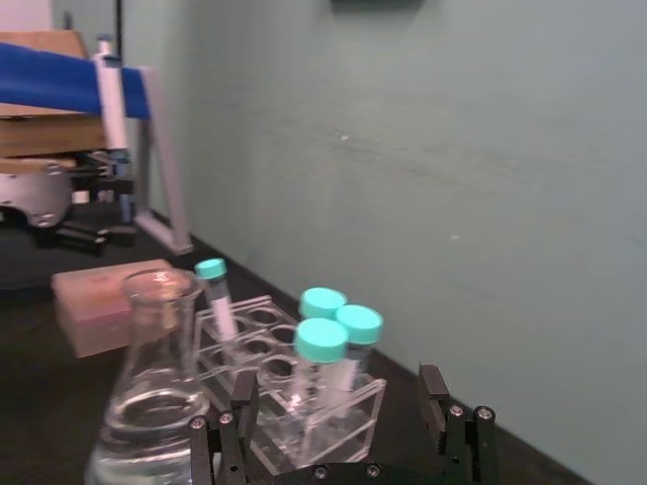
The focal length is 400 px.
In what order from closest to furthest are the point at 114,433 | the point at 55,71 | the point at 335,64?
the point at 114,433, the point at 55,71, the point at 335,64

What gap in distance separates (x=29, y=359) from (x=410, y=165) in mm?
685

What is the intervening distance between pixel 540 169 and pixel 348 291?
502mm

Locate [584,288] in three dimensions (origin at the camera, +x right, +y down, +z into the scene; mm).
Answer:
(419, 71, 628)

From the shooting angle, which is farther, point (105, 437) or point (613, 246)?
point (613, 246)

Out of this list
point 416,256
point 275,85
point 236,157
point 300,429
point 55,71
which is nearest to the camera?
point 300,429

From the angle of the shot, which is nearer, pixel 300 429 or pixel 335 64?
pixel 300 429

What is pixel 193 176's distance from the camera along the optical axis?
1387 mm

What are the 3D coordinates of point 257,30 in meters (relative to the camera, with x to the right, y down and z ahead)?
(-0.173, -0.571, 1.058)

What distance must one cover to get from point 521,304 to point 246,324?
1.739 ft

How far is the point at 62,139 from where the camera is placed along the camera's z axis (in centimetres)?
165.0

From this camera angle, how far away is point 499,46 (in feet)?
2.157

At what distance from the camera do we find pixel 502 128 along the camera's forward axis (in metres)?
0.675

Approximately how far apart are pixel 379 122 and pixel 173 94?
2.927ft

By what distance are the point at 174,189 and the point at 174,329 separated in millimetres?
434

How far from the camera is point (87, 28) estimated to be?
1.978m

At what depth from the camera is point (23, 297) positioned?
450 mm

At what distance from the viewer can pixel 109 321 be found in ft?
1.248

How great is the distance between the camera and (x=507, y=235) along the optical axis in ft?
2.290

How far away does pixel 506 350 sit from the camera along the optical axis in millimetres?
735

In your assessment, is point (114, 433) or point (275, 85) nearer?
point (114, 433)

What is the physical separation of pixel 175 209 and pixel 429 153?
1.577 feet

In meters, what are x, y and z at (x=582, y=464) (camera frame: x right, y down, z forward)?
(0.452, 0.382, 0.683)
